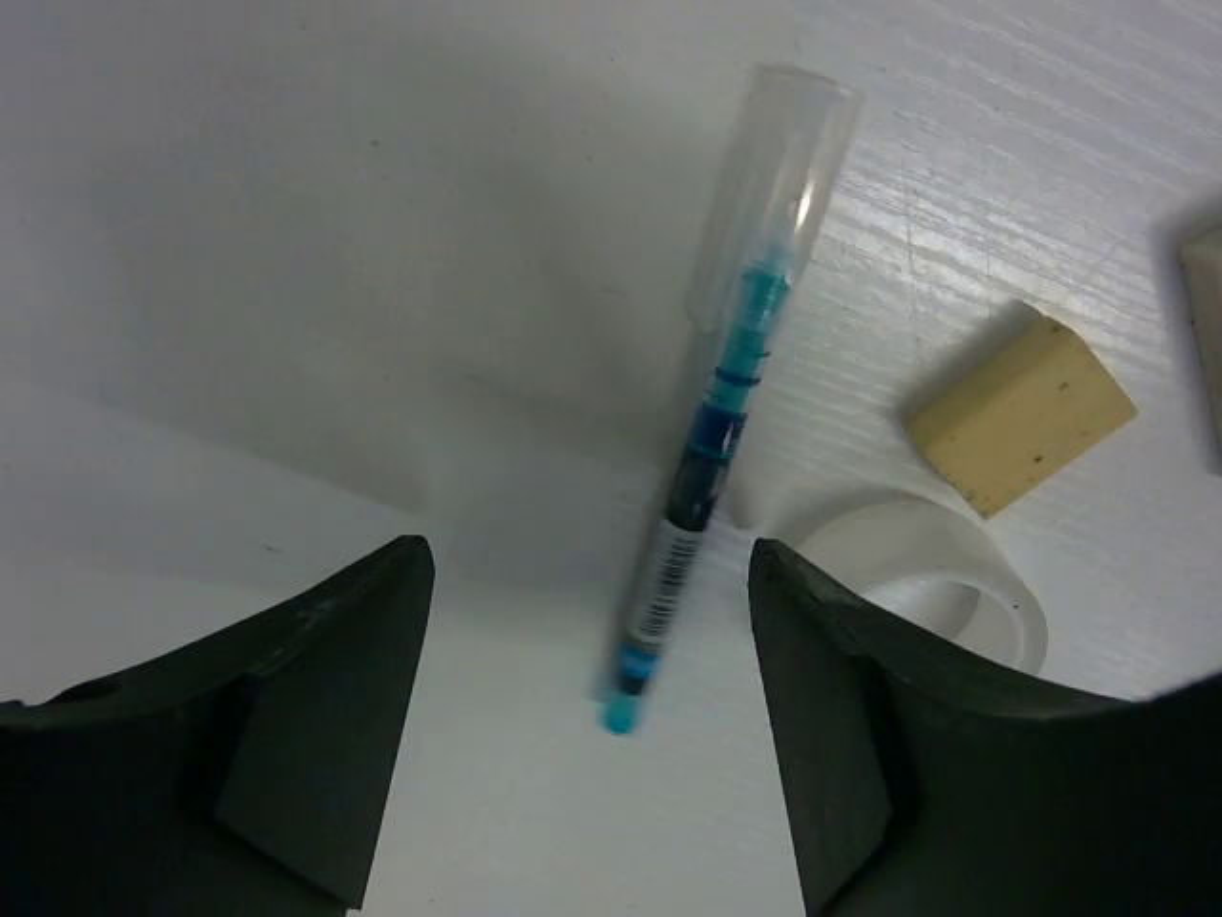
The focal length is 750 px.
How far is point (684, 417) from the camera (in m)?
0.145
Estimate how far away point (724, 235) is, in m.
0.129
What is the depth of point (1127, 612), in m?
0.161
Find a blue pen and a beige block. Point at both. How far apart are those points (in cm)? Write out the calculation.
Blue pen: at (795, 123), depth ≈ 12.0 cm
Beige block: at (1037, 402), depth ≈ 12.9 cm
Gap across the image ≈ 6.3 cm
Depth gap = 12.9 − 12.0 = 0.9 cm
Total distance = √(gap across the image² + depth gap²) = √(6.3² + 0.9²) = 6.4 cm
